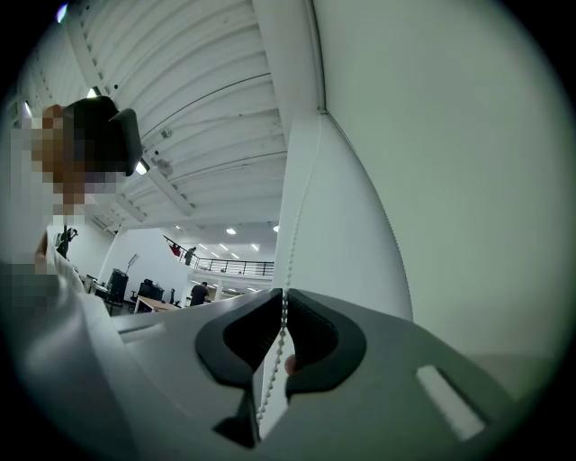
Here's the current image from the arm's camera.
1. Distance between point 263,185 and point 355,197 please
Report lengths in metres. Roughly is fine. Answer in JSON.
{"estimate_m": 1.4}
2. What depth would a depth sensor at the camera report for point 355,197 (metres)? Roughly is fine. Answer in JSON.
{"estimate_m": 0.3}
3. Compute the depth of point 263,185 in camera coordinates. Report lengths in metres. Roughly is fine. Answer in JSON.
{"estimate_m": 1.5}
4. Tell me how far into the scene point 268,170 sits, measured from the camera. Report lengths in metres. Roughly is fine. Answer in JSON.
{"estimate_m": 1.4}
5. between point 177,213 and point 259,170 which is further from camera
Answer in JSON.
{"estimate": "point 177,213"}
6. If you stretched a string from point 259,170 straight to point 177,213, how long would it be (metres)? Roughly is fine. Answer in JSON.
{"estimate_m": 1.7}
